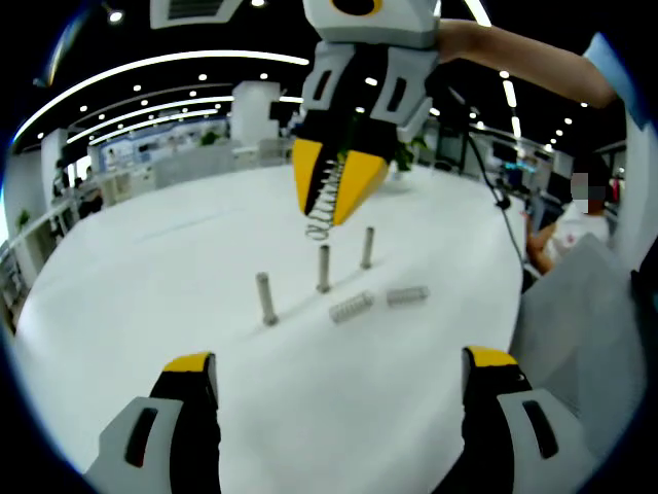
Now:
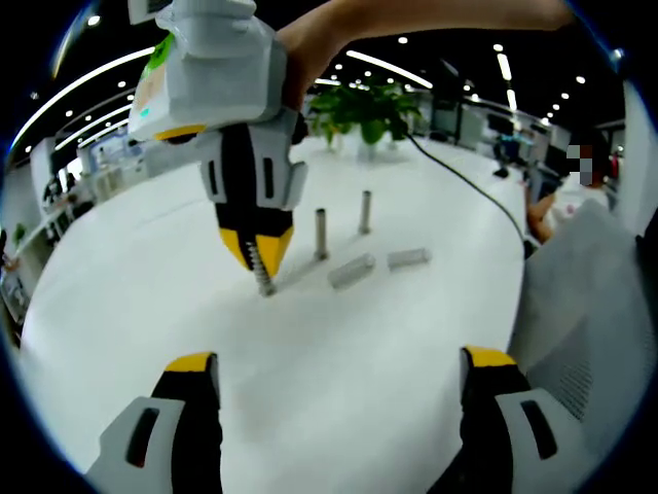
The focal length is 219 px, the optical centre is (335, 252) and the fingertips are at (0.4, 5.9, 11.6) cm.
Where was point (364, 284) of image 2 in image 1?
[363, 319]
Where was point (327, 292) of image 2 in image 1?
[327, 325]
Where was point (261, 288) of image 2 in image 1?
[264, 316]
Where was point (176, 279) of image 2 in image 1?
[180, 296]
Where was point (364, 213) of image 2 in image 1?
[366, 249]
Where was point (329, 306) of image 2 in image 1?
[329, 338]
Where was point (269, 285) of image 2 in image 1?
[272, 314]
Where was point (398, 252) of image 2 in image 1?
[397, 289]
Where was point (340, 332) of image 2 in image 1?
[338, 364]
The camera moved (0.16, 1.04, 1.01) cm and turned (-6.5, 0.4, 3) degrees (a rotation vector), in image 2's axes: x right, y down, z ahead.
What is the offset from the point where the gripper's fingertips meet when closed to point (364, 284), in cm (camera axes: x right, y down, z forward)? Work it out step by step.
In image 1: (363, 319)
Lens distortion: small
With the camera's turn undone = (363, 319) rotated by (6.5, -0.4, -3) degrees = (363, 291)
Disparity in y = 291 - 284 = 7 px, too small to triangulate
Estimated depth ≈ 21.6 cm
Right of the camera ≈ 2.8 cm
Down from the camera ≈ 3.3 cm
Offset = (right, down, depth) - fingertips = (2.8, 3.3, 21.6) - (0.4, 5.9, 11.6) = (2.4, -2.6, 10.0) cm
Would closing now pinch that exact spot? no
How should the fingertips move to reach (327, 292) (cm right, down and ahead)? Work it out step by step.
In image 1: (327, 325)
Lens distortion: small
With the camera's turn undone = (327, 325) rotated by (6.5, -0.4, -3) degrees = (329, 299)
Disparity in y = 299 - 292 = 7 px, too small to triangulate
Estimated depth ≈ 20.6 cm
Right of the camera = (x - centre x) * depth / focal length = (327 - 335) * 20.6 / 219 = -0.8 cm
Down from the camera = (y - centre y) * depth / focal length = (292 - 252) * 20.6 / 219 = 3.8 cm
Offset = (right, down, depth) - fingertips = (-0.8, 3.8, 20.6) - (0.4, 5.9, 11.6) = (-1.2, -2.1, 9.0) cm
Would closing now pinch that exact spot? no
